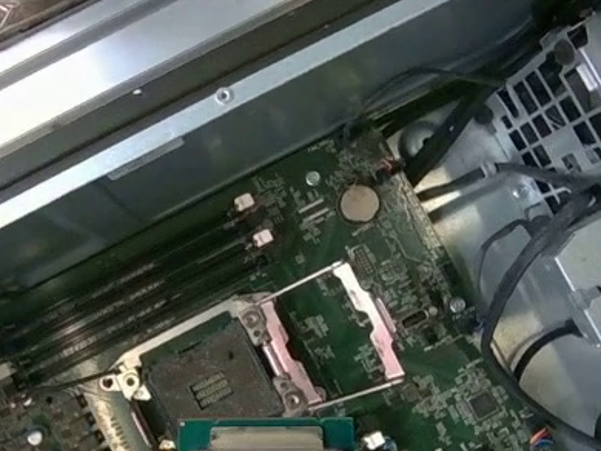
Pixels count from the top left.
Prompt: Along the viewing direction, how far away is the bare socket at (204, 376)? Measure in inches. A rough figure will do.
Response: Roughly 12 inches.

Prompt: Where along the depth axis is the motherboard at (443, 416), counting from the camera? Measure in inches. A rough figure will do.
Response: Roughly 13 inches.

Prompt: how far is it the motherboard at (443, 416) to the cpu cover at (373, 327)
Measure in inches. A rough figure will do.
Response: Roughly 2 inches.

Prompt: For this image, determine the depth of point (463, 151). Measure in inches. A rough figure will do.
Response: Roughly 14 inches.

